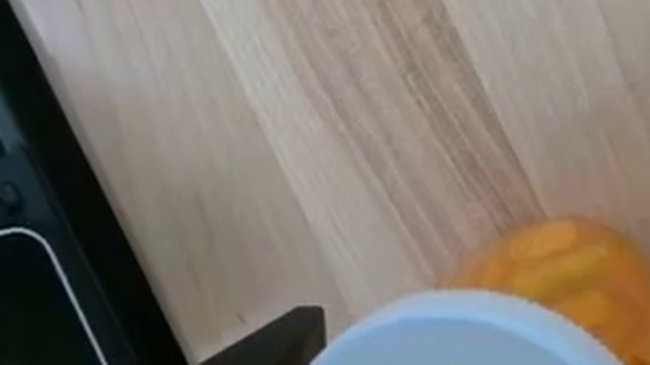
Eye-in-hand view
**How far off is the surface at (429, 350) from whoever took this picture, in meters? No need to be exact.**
0.07 m

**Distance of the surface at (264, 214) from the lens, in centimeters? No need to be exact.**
16 cm

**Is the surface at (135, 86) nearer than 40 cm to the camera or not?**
yes

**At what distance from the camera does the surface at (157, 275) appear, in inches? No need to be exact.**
7 in

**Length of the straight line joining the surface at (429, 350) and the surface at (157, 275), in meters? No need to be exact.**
0.12 m

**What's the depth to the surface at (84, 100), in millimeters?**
184 mm

